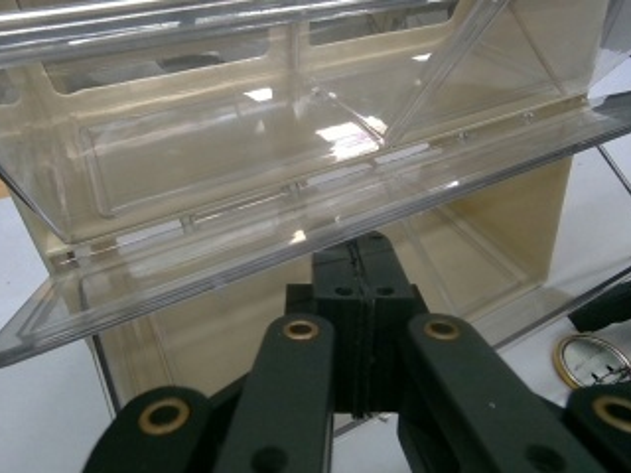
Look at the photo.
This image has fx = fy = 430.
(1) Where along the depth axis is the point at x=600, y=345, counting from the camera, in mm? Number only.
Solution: 262
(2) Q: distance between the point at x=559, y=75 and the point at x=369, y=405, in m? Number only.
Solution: 0.187
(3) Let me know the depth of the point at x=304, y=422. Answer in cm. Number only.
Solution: 5.1
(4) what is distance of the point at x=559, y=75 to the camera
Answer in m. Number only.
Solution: 0.200
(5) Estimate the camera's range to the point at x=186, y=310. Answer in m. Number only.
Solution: 0.273
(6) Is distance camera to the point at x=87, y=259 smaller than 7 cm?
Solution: Nope.
